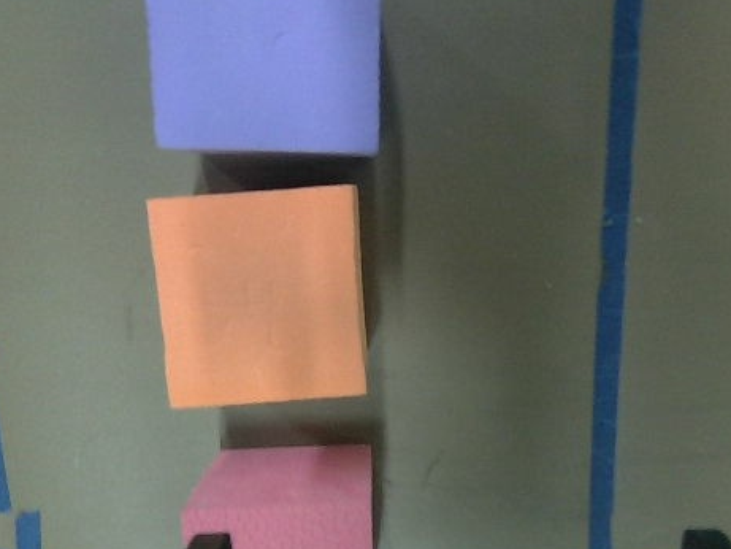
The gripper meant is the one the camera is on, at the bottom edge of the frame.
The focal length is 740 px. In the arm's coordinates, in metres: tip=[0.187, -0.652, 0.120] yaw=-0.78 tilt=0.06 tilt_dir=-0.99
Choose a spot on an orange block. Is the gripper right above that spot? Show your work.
Orange block: pixel (257, 270)
Where the gripper would land: (420, 392)
Gap right in the picture ≈ -0.049 m
Gap up in the picture ≈ 0.053 m
Picture right, in the arm's axes = (cos(yaw), sin(yaw)) = (cos(-0.78), sin(-0.78)) = (0.711, -0.703)
Picture up, in the arm's axes = (-sin(yaw), cos(yaw)) = (0.703, 0.711)
Move = gap right * picture right + gap up * picture up = -0.049 * (0.711, -0.703) + 0.053 * (0.703, 0.711) = (0.002, 0.072) m
Target = tip + move = (0.187, -0.652) + (0.002, 0.072) = (0.189, -0.580) m
Length of the move = sqrt(0.002^2 + 0.072^2) = 0.072 m
Lined up (within 0.02 m)? 0.072 >= 0.02, so no
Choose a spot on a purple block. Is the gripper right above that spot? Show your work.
Purple block: pixel (260, 69)
Where the gripper would land: (420, 392)
Gap right in the picture ≈ -0.045 m
Gap up in the picture ≈ 0.106 m
Picture right, in the arm's axes = (cos(yaw), sin(yaw)) = (cos(-0.78), sin(-0.78)) = (0.711, -0.703)
Picture up, in the arm's axes = (-sin(yaw), cos(yaw)) = (0.703, 0.711)
Move = gap right * picture right + gap up * picture up = -0.045 * (0.711, -0.703) + 0.106 * (0.703, 0.711) = (0.043, 0.107) m
Target = tip + move = (0.187, -0.652) + (0.043, 0.107) = (0.230, -0.545) m
Length of the move = sqrt(0.043^2 + 0.107^2) = 0.115 m
Lined up (within 0.02 m)? 0.115 >= 0.02, so no
